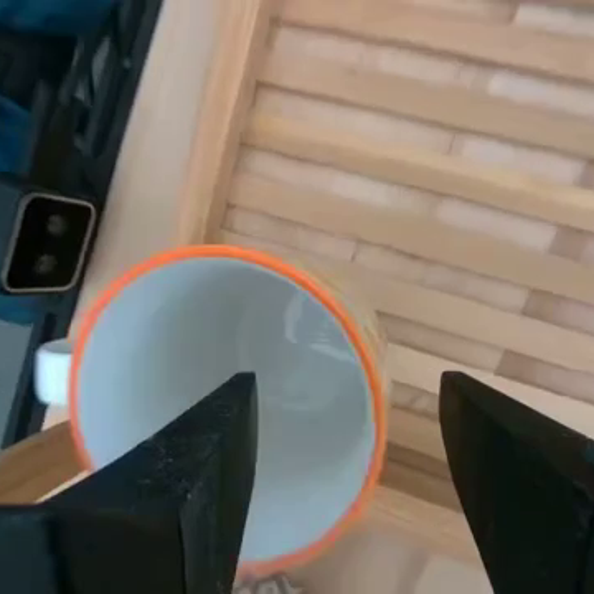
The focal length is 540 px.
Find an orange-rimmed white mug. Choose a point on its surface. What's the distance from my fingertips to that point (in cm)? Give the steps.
Where the fingertips would meet: at (355, 392), depth ≈ 10.9 cm
Orange-rimmed white mug: at (179, 327), depth ≈ 16.4 cm
Ahead = object depth - fingertip depth = 16.4 - 10.9 = 5.5 cm
Right of the fingertips ≈ -4.9 cm
Down from the fingertips ≈ -1.0 cm
Distance = √(ahead² + right² + down²) = √(5.5² + (-4.9)² + (-1.0)²) = 7.4 cm
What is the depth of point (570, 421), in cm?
21.6
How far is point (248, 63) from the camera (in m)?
0.23
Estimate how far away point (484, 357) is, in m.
0.22
